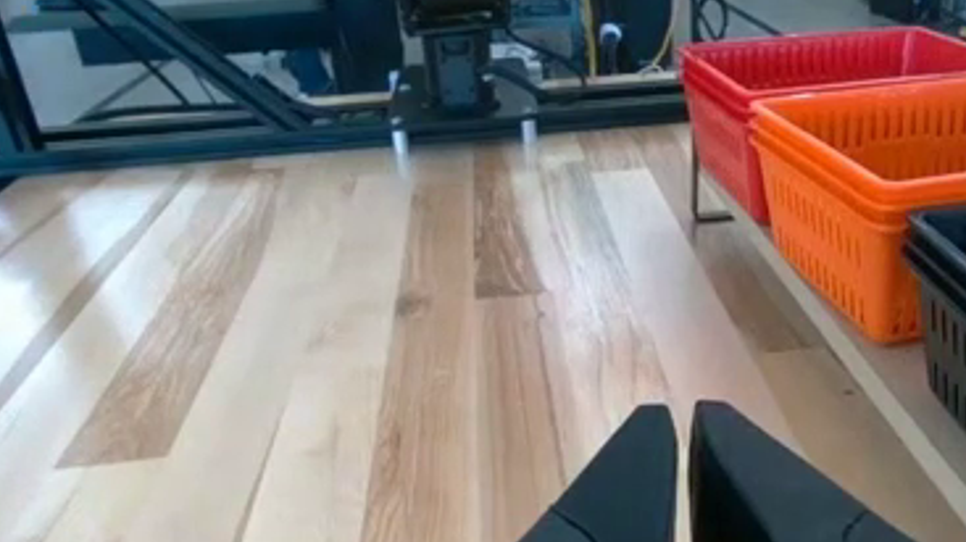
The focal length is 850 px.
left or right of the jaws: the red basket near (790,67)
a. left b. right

b

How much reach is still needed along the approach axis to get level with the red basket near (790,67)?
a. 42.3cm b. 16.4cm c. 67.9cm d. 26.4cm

a

